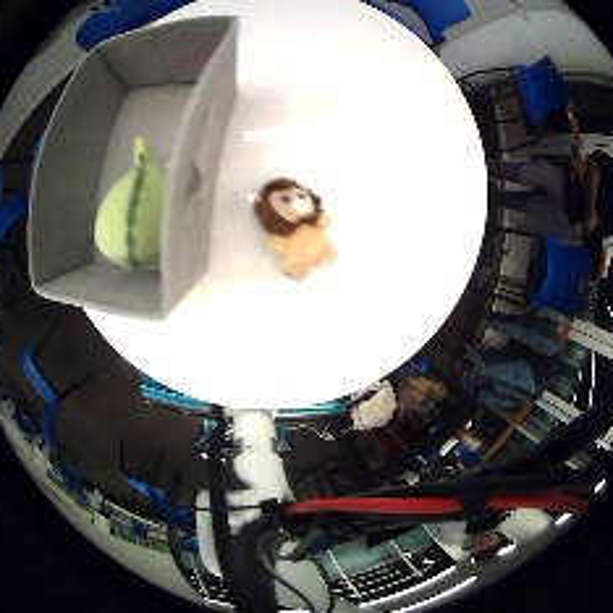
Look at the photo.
How wide is the small brown lion toy, so I know how far to open the claw? Give it in mm. Use a full sentence.
For the small brown lion toy, the width is 79 millimetres.

